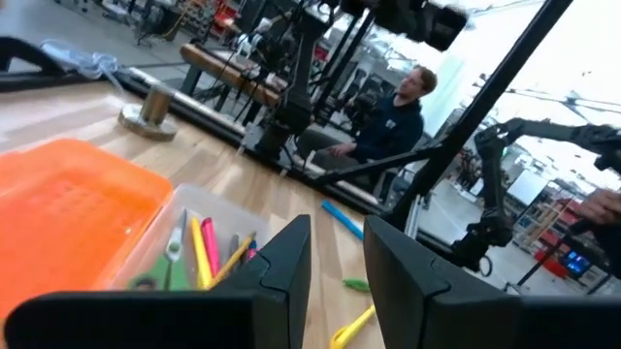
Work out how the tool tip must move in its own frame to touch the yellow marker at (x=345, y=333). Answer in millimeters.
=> Right by 28 millimeters; down by 239 millimeters; forward by 182 millimeters
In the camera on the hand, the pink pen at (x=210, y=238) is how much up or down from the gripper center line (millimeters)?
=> Down by 139 millimeters
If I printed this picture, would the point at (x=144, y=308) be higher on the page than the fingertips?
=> No
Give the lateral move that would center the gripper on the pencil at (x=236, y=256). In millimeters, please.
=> Left by 100 millimeters
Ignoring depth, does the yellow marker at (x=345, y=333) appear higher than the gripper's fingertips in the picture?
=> No
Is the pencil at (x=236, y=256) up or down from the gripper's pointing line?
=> Down
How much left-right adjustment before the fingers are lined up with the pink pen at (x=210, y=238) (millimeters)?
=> Left by 132 millimeters
